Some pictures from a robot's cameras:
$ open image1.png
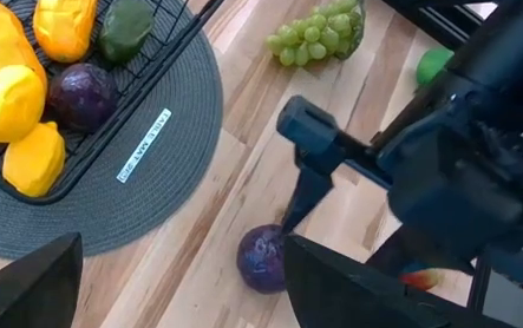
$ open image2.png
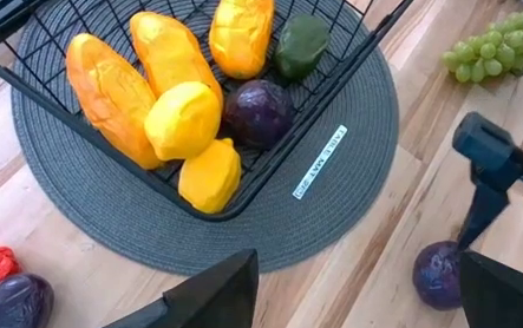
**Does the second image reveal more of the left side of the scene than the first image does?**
yes

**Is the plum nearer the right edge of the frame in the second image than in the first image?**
yes

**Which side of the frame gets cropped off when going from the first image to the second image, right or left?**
right

